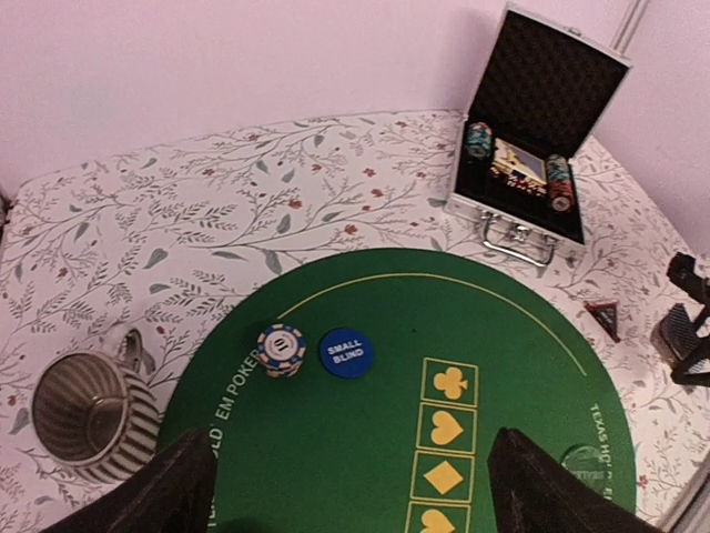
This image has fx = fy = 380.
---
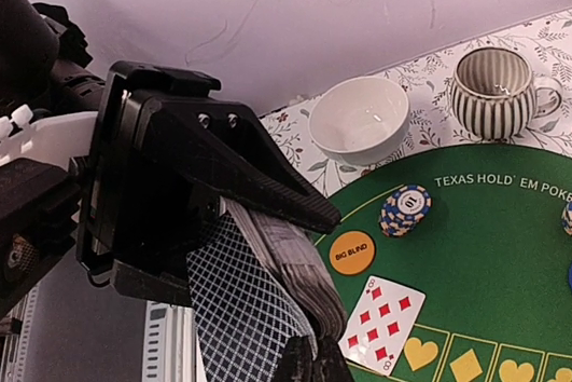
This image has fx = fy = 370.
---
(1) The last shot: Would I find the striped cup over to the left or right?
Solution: Right.
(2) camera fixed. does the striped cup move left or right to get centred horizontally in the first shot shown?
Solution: Right.
